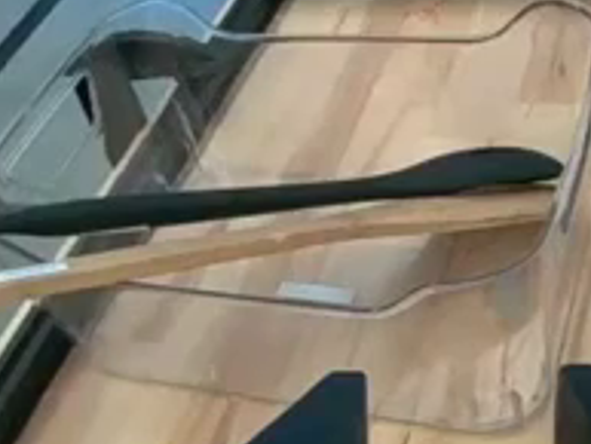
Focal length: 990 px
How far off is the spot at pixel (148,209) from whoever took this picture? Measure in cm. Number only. 44.2
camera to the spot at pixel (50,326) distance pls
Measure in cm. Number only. 49.3
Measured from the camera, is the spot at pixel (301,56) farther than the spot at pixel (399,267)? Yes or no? yes
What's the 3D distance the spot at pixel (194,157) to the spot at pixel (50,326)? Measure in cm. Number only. 14.1
